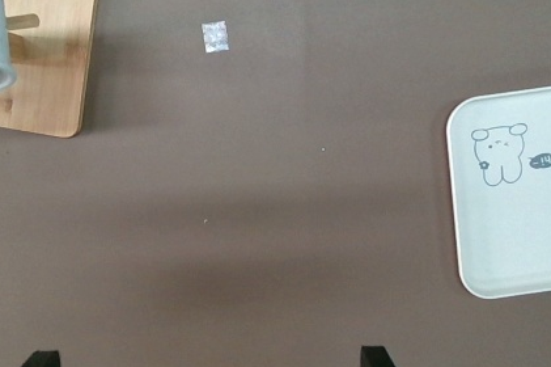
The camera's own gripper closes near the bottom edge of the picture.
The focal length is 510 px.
To line the gripper up with the small pale scrap, it should move 24 millimetres to the left and 170 millimetres up.
The distance between the lens and the small pale scrap is 522 millimetres.
